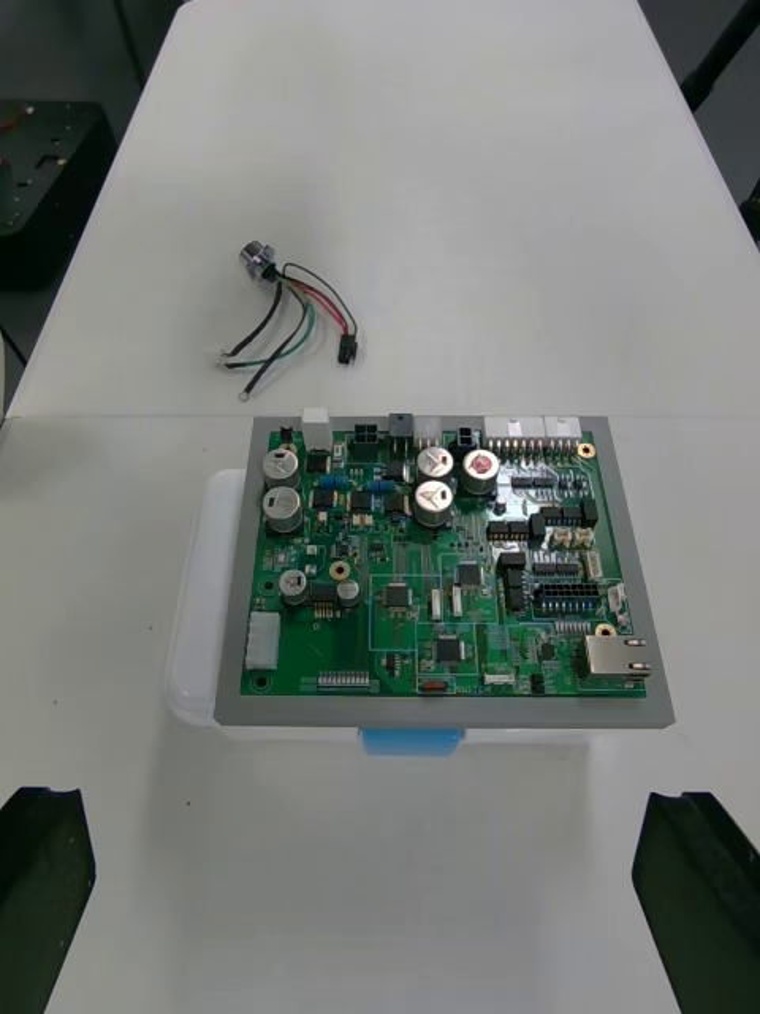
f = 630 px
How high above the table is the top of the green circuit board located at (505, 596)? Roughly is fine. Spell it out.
Sixteen centimetres
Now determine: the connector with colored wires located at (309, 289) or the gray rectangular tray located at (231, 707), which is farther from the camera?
The connector with colored wires
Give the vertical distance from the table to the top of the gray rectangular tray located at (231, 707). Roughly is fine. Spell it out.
Fifteen centimetres
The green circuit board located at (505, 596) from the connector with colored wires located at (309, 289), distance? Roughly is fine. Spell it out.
Forty-three centimetres
